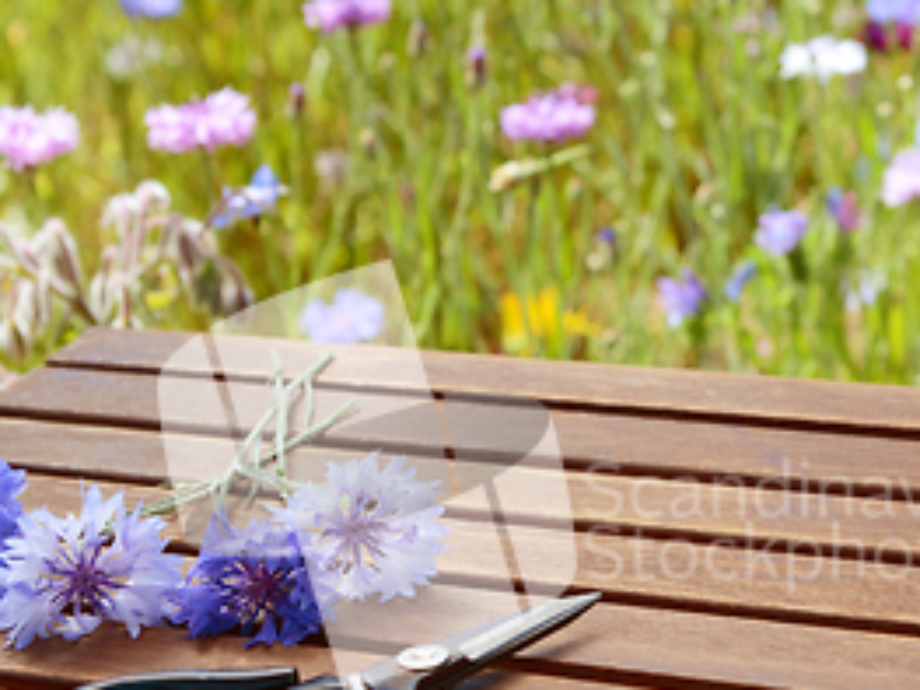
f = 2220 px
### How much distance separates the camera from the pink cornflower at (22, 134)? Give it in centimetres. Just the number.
90

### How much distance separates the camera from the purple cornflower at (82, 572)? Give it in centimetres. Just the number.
60

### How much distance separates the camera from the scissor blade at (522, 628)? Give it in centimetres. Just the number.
58

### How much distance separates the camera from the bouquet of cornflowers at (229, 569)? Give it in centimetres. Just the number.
60

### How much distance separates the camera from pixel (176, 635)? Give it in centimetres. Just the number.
60

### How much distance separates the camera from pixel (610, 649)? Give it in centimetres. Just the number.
59

